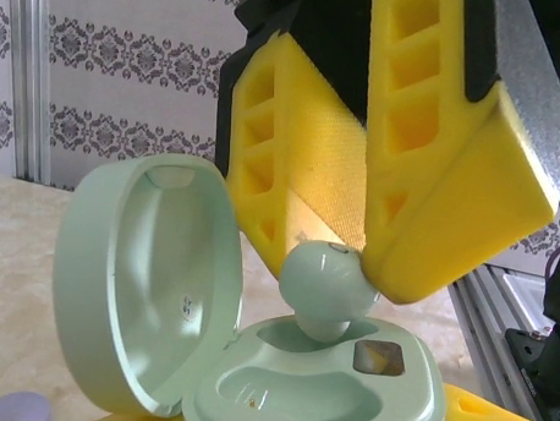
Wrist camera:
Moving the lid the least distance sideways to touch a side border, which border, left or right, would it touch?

left

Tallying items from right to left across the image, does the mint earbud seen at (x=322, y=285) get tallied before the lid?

yes

